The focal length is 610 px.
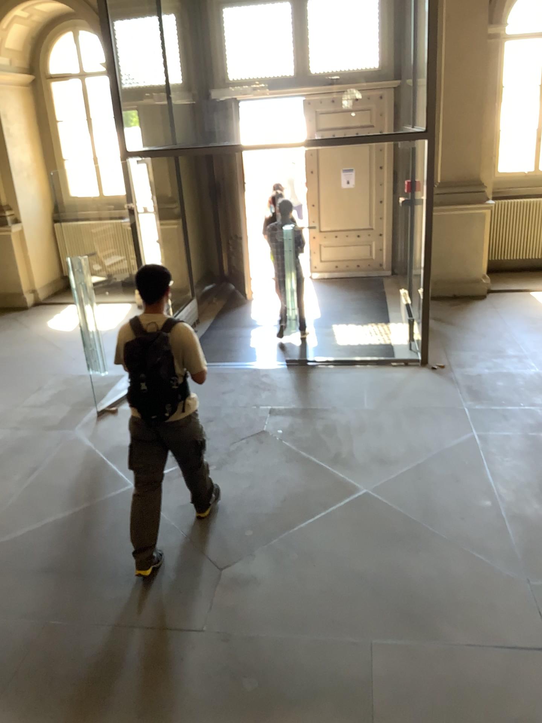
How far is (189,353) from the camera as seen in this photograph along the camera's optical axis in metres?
3.49

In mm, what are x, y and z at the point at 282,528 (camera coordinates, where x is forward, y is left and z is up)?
(4047, -84, -1167)

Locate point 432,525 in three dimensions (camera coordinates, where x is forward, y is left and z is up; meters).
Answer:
(3.96, -1.06, -1.12)

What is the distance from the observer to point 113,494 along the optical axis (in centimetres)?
457

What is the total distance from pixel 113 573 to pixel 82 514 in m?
0.74

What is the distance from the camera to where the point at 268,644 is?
314 centimetres

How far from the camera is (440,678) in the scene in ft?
9.46

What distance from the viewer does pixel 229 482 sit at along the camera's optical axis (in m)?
4.64

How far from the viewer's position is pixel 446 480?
4.41 m

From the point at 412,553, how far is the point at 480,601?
51cm

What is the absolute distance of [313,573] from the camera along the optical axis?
142 inches

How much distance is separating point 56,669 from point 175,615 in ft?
2.11

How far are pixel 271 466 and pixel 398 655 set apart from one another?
2.01 m

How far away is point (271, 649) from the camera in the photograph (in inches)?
122

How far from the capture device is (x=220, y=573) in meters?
3.66

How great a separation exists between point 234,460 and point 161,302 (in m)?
1.92

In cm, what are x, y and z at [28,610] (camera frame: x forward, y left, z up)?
(347, 139, -147)
